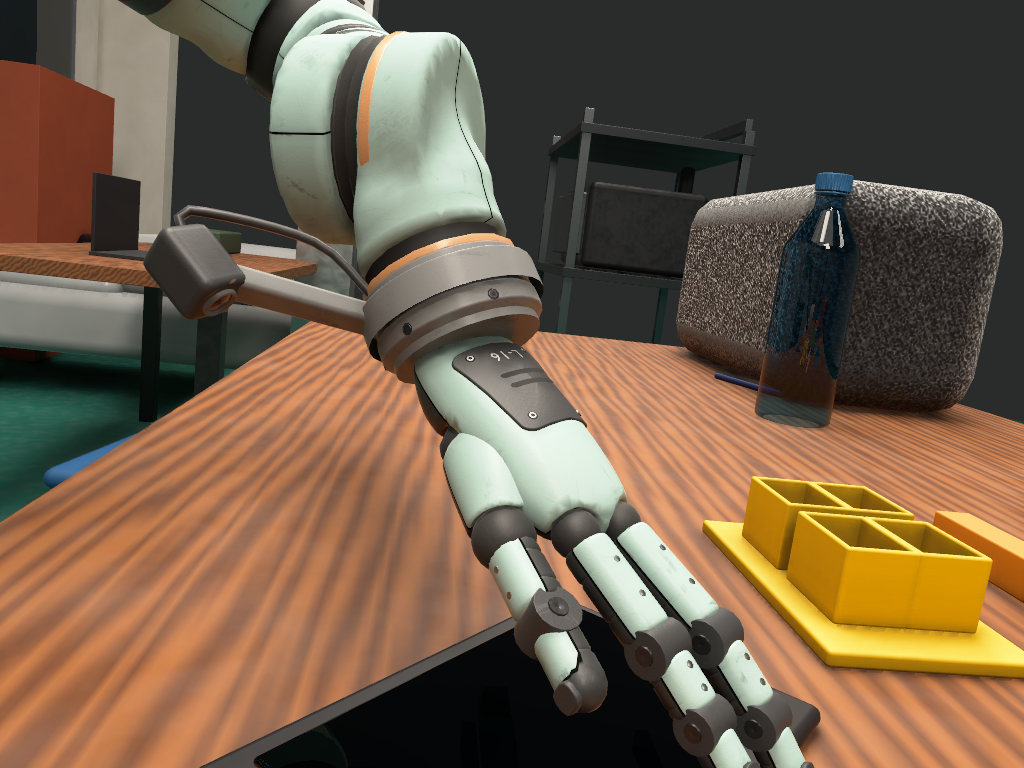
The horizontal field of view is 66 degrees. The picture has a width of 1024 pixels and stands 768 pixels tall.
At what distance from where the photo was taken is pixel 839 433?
87.6cm

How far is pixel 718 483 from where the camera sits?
23.83 inches

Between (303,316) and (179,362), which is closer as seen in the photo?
(303,316)

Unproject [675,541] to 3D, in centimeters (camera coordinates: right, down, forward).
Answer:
(9.6, 9.3, 46.5)

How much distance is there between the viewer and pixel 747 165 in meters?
3.37

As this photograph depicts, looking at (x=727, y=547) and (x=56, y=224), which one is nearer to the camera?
(x=727, y=547)

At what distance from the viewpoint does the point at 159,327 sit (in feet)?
11.30

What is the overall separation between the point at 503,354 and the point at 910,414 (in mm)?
991

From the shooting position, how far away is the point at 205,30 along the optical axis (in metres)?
0.47

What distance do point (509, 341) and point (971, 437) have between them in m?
0.88

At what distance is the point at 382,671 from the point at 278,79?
21.3 centimetres

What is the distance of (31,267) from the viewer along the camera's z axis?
6.294ft

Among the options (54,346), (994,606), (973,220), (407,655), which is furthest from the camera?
(54,346)

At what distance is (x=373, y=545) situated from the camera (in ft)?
1.33

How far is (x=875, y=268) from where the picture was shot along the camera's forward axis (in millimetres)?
999

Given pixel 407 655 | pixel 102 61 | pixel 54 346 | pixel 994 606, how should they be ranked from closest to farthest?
1. pixel 407 655
2. pixel 994 606
3. pixel 54 346
4. pixel 102 61

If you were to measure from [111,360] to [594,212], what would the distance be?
310.2 cm

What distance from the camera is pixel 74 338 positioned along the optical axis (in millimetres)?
3588

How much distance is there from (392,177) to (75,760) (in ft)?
0.65

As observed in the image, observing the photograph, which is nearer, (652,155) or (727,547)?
(727,547)

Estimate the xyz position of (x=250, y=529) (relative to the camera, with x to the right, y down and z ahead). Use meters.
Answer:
(-0.135, 0.075, 0.406)

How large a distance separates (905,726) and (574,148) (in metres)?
3.73

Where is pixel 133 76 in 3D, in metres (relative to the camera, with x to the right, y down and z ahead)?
(-2.783, -2.261, 5.792)
